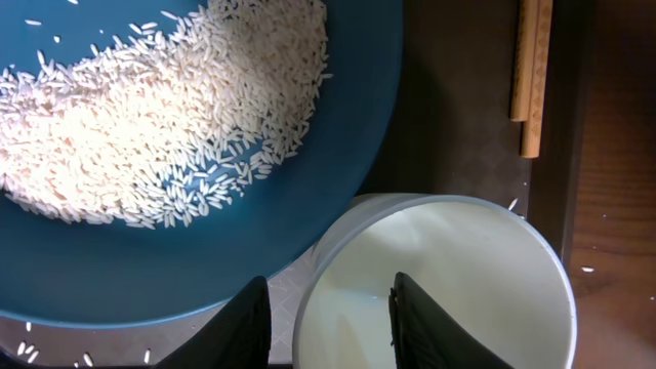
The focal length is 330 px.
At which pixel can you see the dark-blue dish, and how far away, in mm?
[338,154], 132 mm

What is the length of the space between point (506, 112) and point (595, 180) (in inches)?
2.55

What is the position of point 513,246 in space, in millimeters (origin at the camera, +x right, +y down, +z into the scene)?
(56, 19, 98)

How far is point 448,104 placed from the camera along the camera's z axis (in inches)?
6.52

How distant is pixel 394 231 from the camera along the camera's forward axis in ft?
0.522

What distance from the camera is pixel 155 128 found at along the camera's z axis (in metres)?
0.148

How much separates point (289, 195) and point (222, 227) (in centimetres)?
3.6

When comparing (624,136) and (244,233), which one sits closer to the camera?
(244,233)

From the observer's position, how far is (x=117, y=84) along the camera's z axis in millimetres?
141

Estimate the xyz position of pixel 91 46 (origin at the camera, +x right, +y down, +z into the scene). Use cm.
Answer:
(-10.4, -6.1, 14.7)

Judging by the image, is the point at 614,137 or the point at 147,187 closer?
the point at 147,187

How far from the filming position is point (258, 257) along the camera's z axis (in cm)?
12.7

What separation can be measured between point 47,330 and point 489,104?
0.806 ft

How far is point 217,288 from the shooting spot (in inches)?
4.78

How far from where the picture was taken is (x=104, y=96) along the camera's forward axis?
14.0 centimetres

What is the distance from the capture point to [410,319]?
0.083 meters

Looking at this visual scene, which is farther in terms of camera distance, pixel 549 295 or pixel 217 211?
pixel 217 211

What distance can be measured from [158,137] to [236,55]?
0.051 metres
